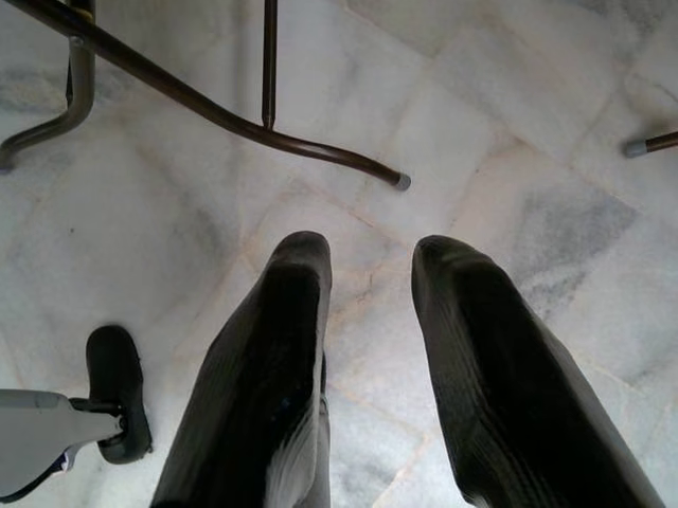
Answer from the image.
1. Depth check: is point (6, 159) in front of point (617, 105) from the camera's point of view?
yes
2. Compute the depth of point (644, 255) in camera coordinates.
roughly 687 millimetres
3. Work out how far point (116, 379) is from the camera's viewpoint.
roughly 604 millimetres
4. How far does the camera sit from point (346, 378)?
roughly 646 millimetres
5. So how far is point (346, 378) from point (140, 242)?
roughly 382 millimetres
